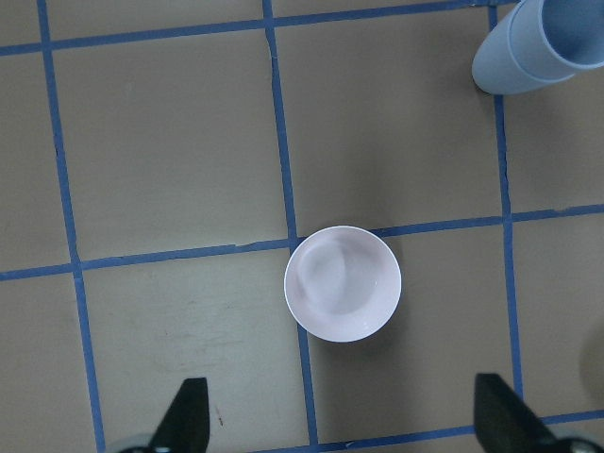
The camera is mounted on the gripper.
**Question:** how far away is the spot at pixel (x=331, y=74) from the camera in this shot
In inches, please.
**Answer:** 18.4 in

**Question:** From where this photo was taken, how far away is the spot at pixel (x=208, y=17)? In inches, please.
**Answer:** 18.2 in

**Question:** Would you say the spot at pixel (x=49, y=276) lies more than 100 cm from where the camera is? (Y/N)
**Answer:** N

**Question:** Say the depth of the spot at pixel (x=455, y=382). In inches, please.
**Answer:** 19.4 in

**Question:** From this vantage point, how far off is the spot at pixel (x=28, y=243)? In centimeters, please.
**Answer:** 47.2 cm

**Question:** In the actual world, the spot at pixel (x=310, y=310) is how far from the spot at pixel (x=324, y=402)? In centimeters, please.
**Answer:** 10.9 cm

